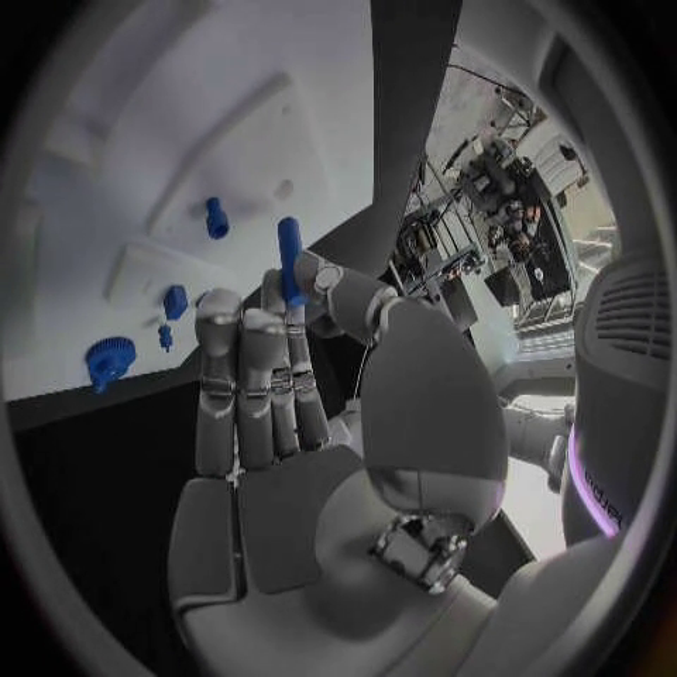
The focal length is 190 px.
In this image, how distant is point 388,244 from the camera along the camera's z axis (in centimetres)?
37.9

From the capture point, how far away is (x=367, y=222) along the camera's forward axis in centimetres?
24.9

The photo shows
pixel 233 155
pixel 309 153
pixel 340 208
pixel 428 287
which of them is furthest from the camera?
pixel 428 287

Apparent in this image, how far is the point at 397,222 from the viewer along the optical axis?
0.295m

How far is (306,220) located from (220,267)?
3.58 inches

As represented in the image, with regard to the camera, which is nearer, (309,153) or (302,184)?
(309,153)

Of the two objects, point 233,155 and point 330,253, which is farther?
point 330,253

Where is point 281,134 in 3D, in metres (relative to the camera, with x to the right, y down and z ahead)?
(-0.030, -0.094, 0.083)

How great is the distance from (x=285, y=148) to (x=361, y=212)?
144 mm

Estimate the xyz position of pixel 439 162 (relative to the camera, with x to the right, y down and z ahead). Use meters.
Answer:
(1.075, -1.423, 1.430)

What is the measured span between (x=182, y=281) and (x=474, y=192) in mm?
2581

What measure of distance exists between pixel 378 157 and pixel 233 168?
0.132m

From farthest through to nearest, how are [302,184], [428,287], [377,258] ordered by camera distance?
1. [428,287]
2. [377,258]
3. [302,184]

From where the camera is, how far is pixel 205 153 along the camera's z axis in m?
0.066

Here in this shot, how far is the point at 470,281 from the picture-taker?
2631 millimetres

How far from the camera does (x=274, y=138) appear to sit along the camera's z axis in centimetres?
8.3

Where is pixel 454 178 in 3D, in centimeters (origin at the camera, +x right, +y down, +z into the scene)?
(141.0, -148.4, 163.3)

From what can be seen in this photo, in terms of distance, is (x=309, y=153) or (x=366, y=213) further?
(x=366, y=213)

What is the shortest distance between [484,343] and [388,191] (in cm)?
363.0

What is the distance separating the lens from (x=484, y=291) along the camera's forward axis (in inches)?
102.15

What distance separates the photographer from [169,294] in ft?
0.410

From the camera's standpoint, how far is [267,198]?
0.119 m

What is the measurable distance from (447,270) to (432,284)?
0.266m
